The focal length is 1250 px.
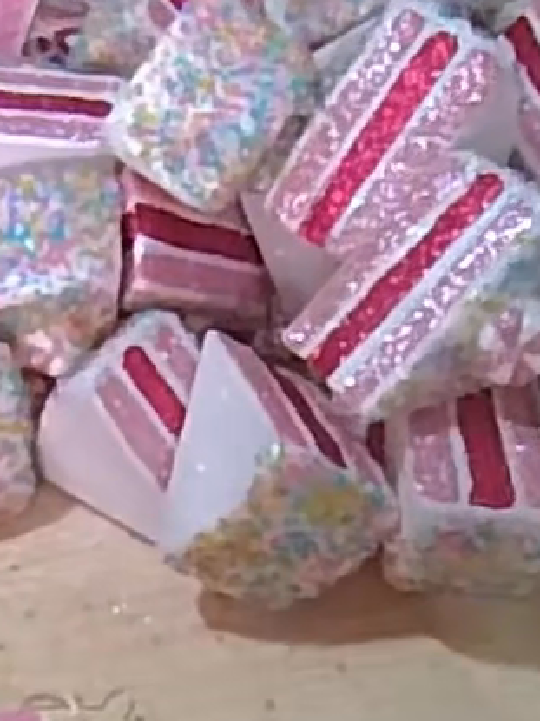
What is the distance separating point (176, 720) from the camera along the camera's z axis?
40.3cm

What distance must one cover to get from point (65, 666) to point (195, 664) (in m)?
0.04

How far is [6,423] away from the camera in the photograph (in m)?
0.44

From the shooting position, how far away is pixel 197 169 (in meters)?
0.44

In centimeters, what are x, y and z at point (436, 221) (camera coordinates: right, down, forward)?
(5.4, -4.5, 40.8)

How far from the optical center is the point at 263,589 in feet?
1.37

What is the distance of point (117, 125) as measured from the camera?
440 mm

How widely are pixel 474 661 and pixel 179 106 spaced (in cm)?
21.3

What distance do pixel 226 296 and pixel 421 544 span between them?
139mm

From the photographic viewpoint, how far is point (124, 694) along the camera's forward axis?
1.343 ft

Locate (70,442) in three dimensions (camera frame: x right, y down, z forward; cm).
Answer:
(-7.1, 2.9, 44.3)

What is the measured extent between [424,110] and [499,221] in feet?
0.18

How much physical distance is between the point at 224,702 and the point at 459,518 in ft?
0.32

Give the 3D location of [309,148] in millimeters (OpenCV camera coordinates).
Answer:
(14, -76, 444)

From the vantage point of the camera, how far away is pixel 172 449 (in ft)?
1.43

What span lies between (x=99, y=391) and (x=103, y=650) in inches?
3.38

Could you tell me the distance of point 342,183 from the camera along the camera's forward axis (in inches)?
17.20

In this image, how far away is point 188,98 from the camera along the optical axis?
0.44 m
